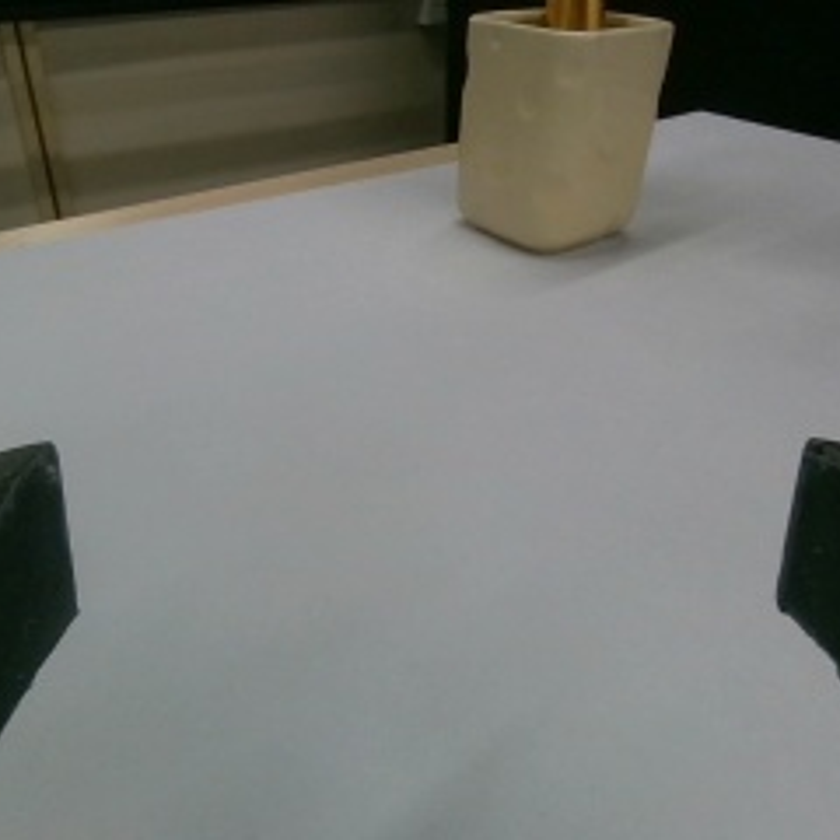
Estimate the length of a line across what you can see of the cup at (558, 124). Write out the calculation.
Real span ≈ 9.7 cm
Edges: (459, 117), (648, 132)
Span in pixels = √((648 - 459)² + (132 - 117)²) = 190 px
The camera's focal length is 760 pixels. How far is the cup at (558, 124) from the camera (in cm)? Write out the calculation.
Depth = focal length · real span / span in pixels = 760 · 9.7 / 190 = 38.8 cm
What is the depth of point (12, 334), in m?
0.334
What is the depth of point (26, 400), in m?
0.290
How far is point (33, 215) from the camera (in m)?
1.469
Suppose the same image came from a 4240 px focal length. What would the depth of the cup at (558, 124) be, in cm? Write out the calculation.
Depth = focal length · real span / span in pixels = 4240 · 9.7 / 190 = 216.5 cm
